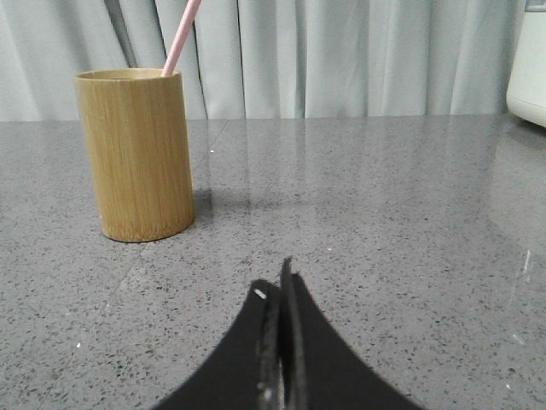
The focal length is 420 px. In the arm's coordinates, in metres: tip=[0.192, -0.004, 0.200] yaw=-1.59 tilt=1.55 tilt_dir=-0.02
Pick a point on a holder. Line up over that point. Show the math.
Holder: at (136, 154)
Where the gripper would land: below the picture
Error right in the picture ≈ -0.106 m
Error up in the picture ≈ 0.210 m
Picture right, in the arm's axes = (cos(yaw), sin(yaw)) = (cos(-1.59), sin(-1.59)) = (-0.019, -1.000)
Picture up, in the arm's axes = (-sin(yaw), cos(yaw)) = (1.000, -0.019)
Move = error right · picture right + error up · picture up = -0.106 · (-0.019, -1.000) + 0.210 · (1.000, -0.019) = (0.212, 0.102) m
Target = tip + move = (0.192, -0.004) + (0.212, 0.102) = (0.404, 0.098) m
Distance to move = √(0.212² + 0.102²) = 0.235 m
Lined up to begin with (within 0.02 m)? 0.235 ≥ 0.02, so no
